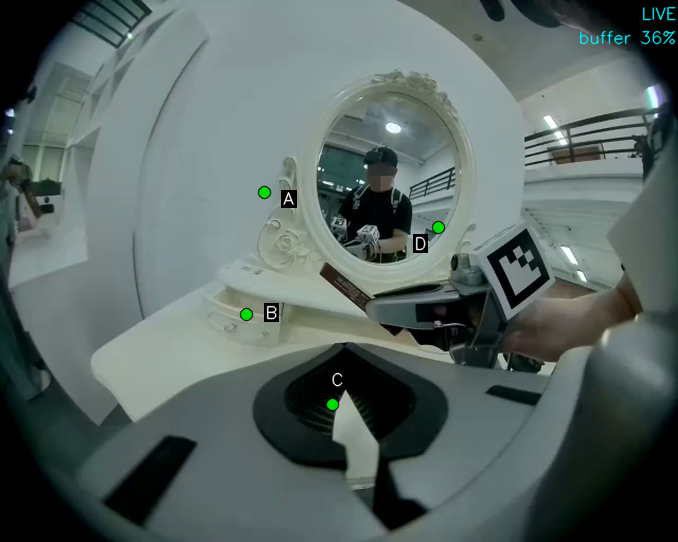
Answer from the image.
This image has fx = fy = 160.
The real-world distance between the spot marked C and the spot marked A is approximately 49.6 cm.
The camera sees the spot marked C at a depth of 8.9 cm.
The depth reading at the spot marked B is 26.8 cm.
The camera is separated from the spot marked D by 46.8 cm.
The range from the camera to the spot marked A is 40.9 cm.
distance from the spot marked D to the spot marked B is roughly 57.9 cm
